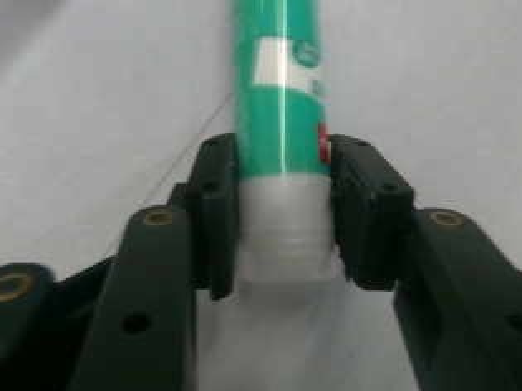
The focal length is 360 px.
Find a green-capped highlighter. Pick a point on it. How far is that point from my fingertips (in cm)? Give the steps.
Where the fingertips would meet: at (274, 183), depth ≈ 10.8 cm
Green-capped highlighter: at (285, 221), depth ≈ 8.6 cm
Forward = object depth - fingertip depth = 8.6 - 10.8 = -2.2 cm
Right of the fingertips ≈ 0.2 cm
Down from the fingertips ≈ 1.0 cm
Total distance = √(forward² + right² + down²) = √((-2.2)² + 0.2² + 1.0²) = 2.4 cm
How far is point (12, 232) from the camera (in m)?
0.101
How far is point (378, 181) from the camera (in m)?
0.077
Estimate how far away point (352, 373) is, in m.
0.106
